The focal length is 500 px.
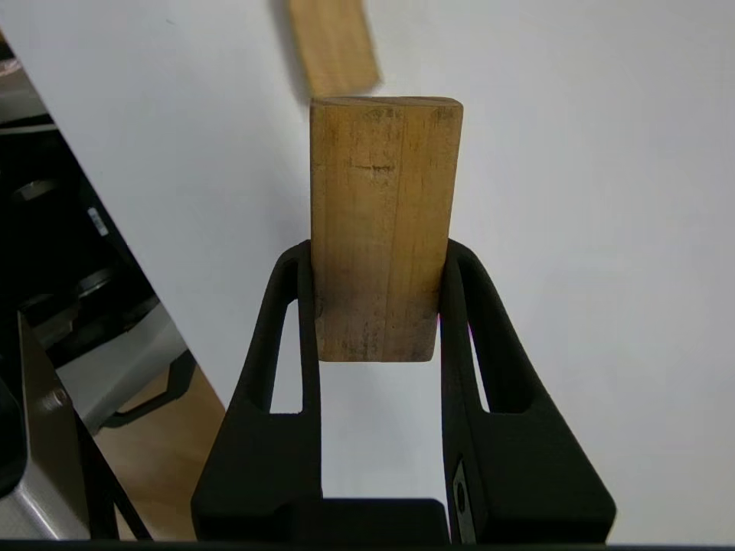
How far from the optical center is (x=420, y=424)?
0.999 ft

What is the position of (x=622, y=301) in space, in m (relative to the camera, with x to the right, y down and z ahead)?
(0.152, 0.015, 0.310)

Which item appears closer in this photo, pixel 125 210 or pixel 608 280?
pixel 125 210

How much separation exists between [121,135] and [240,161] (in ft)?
0.204

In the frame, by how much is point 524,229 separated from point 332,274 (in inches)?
7.67

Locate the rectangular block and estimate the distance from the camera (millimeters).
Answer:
(383, 222), 121 millimeters

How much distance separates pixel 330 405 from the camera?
29.3 centimetres

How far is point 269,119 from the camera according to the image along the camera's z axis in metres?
0.258

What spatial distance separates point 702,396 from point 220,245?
12.35 inches

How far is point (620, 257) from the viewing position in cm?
30.5

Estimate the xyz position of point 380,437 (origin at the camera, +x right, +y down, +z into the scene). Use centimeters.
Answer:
(0.7, 9.9, 30.2)

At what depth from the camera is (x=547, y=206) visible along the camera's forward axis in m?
0.292

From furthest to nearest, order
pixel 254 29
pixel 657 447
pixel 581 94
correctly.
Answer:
pixel 657 447 > pixel 581 94 > pixel 254 29

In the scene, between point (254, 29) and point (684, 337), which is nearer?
point (254, 29)

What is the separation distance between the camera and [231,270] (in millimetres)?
267

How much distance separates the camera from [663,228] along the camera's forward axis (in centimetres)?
30.6

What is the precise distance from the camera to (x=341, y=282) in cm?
12.7

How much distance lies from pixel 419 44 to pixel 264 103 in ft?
0.288
